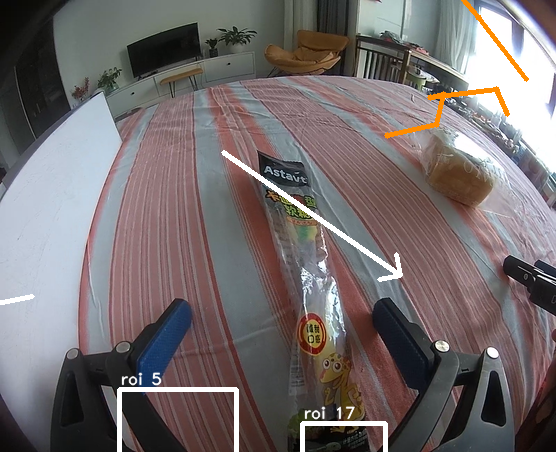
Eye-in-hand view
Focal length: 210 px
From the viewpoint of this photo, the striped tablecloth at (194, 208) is 0.157 m away.
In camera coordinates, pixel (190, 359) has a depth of 0.095 m.
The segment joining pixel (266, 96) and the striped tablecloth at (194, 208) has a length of 0.273 m.
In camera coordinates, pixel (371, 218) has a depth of 0.150 m.
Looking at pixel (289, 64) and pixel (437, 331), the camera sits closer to pixel (437, 331).
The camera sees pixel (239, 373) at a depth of 0.093 m.
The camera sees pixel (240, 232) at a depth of 0.143 m.
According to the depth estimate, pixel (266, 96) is 0.310 m from the camera.
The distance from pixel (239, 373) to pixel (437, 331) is 0.120 m.
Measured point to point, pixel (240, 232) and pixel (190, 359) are 0.087 m apart.
